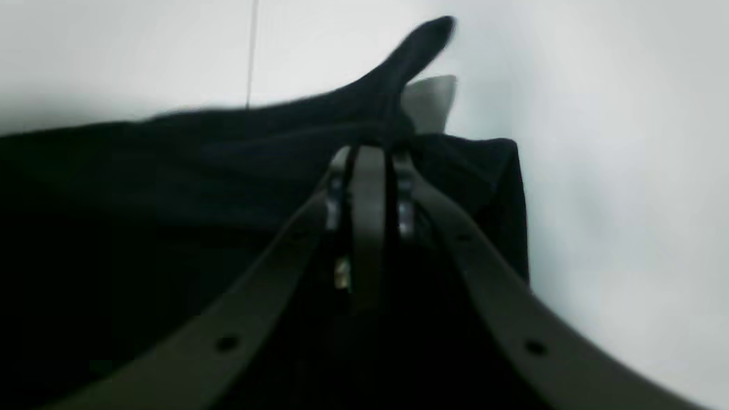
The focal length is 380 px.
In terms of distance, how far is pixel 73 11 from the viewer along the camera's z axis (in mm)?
247

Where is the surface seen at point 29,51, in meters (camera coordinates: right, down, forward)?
(-0.215, -0.099, 0.251)

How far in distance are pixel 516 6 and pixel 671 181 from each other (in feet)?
0.39

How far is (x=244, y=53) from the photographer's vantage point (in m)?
0.22

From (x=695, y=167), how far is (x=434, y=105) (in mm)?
131

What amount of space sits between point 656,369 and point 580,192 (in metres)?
0.09

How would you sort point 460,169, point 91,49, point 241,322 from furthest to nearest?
point 91,49
point 460,169
point 241,322

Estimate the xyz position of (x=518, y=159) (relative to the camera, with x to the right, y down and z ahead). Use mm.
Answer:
(79, -23, 192)

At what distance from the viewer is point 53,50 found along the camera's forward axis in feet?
0.81

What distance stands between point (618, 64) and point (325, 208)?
180 millimetres

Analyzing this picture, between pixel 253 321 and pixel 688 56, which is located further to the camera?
pixel 688 56

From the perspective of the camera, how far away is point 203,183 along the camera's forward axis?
196 millimetres

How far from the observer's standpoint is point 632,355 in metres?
0.18

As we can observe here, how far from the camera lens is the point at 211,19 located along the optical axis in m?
0.23

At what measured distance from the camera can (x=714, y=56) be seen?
17.8 cm

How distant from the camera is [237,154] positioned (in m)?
0.19

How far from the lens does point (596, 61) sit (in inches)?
7.42

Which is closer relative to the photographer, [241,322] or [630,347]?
[241,322]

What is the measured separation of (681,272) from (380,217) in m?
0.17

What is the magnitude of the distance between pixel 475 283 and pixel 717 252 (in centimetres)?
18.3

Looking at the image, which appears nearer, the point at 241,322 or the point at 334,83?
the point at 241,322

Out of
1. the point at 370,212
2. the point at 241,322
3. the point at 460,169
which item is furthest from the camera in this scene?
the point at 460,169

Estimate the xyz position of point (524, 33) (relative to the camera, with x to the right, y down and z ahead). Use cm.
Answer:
(8.4, -8.9, 19.6)
